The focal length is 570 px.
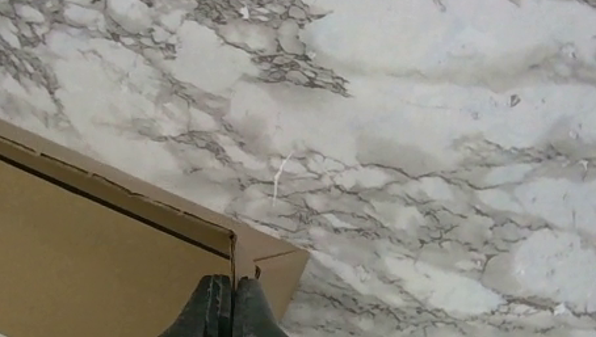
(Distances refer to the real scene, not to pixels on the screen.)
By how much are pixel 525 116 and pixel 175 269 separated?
0.890 ft

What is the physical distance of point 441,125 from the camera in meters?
0.376

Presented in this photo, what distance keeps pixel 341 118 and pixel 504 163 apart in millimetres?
106

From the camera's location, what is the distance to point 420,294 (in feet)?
1.193

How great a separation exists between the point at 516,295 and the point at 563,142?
100 millimetres

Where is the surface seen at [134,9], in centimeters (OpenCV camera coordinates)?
(-11.6, -11.1, 40.4)

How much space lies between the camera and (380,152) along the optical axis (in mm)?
377

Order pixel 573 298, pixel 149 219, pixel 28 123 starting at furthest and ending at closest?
pixel 28 123
pixel 573 298
pixel 149 219

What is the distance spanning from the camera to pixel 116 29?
15.86 inches

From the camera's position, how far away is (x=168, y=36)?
399 millimetres

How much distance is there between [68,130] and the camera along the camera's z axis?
1.302 ft

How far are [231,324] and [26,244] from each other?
0.395 feet

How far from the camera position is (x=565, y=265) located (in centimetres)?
35.9

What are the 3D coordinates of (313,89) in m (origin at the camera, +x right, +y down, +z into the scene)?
(0.009, -0.052, 0.386)

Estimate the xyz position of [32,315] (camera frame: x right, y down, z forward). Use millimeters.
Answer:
(-94, 52, 192)

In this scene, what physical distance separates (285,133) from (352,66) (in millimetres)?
62

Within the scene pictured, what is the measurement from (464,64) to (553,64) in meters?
0.054

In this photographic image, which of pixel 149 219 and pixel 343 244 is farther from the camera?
pixel 343 244

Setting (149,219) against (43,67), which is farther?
(43,67)

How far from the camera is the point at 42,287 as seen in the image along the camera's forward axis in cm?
19.2

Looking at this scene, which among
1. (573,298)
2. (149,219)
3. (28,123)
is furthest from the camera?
(28,123)

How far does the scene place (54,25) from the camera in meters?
0.407
